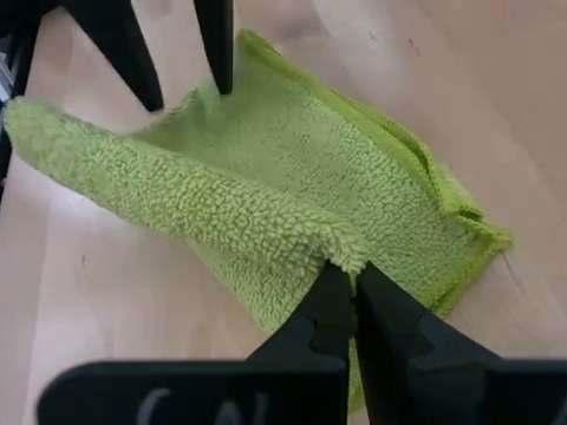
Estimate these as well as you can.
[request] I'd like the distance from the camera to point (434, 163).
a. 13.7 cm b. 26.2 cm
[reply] a
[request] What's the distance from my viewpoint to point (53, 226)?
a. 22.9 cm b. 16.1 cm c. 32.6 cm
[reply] a
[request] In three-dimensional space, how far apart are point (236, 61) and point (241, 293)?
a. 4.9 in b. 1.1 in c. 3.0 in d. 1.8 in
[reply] a
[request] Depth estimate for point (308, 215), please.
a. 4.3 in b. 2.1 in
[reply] a
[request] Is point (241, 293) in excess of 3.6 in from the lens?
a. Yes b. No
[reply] a
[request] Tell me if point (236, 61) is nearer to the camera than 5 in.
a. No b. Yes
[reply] a
